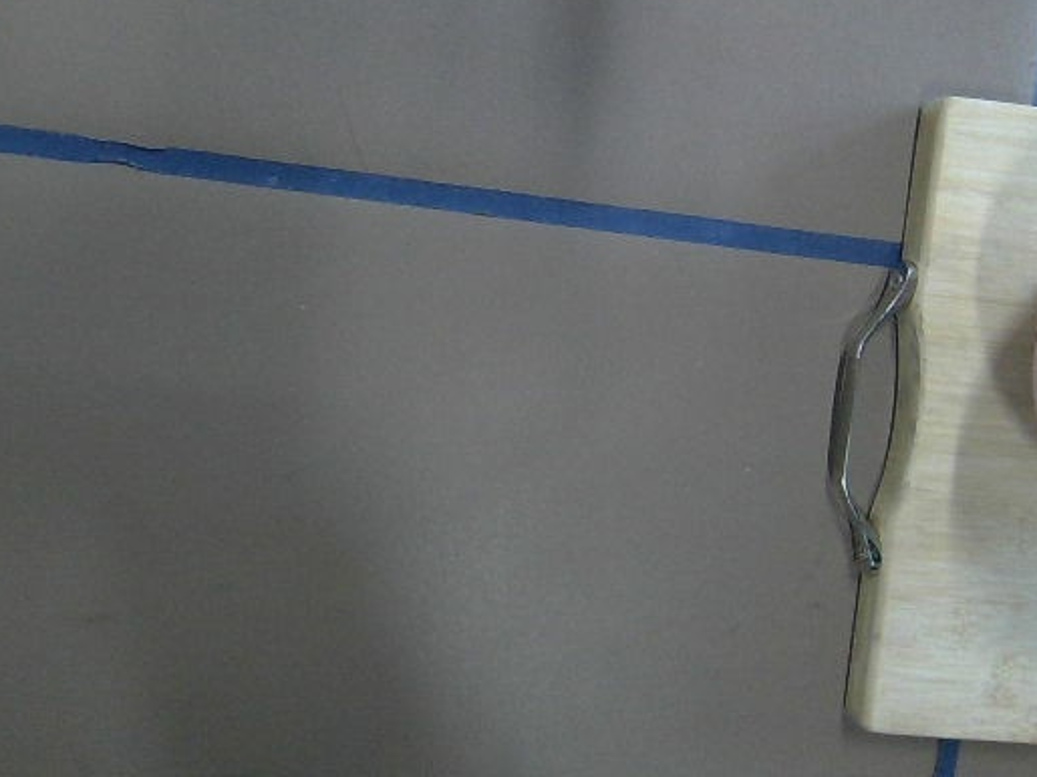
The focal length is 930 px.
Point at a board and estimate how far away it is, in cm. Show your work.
Pixel: (981, 620)
Edges: (976, 737), (1017, 108)
Span in pixels = sqrt((1017 - 976)^2 + (737 - 108)^2) = 630 px
Actual span: about 23.6 cm
Distance = focal length * actual span / span in pixels = 930 * 23.6 / 630 = 34.8 cm
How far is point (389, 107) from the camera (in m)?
0.34
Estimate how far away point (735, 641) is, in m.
0.36
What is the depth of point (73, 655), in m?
0.34
